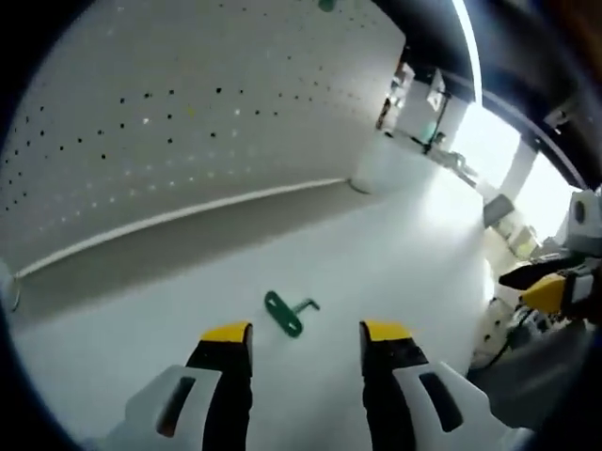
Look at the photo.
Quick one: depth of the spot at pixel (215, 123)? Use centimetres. 18.2 cm
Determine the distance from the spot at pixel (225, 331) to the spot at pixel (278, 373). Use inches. 3.0 in
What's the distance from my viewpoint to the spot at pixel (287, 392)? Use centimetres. 11.5 cm
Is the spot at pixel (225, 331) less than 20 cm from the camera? yep
